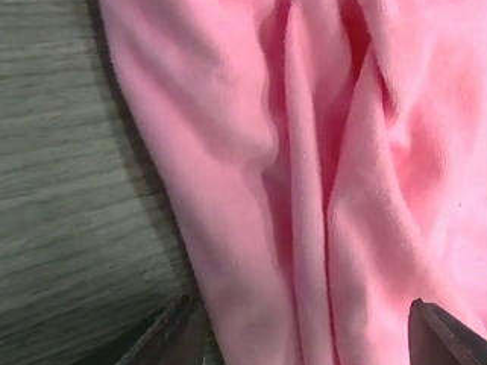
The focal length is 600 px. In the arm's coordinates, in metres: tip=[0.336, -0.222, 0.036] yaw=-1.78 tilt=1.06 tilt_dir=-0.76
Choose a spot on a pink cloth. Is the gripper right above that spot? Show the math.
Pink cloth: pixel (378, 129)
Going straight down, the gripper lands at: (303, 312)
Gap right in the image ≈ 0.004 m
Gap up in the image ≈ 0.044 m
Image right, in the arm's axes = (cos(yaw), sin(yaw)) = (cos(-1.78), sin(-1.78)) = (-0.208, -0.978)
Image up, in the arm's axes = (-sin(yaw), cos(yaw)) = (0.978, -0.208)
Move = gap right × image right + gap up × image up = 0.004 × (-0.208, -0.978) + 0.044 × (0.978, -0.208) = (0.042, -0.013) m
Goal = tip + move = (0.336, -0.222) + (0.042, -0.013) = (0.378, -0.235) m
Length of the move = √(0.042² + (-0.013)²) = 0.044 m
Lined up (within 0.02 m)? 0.044 ≥ 0.02, so no
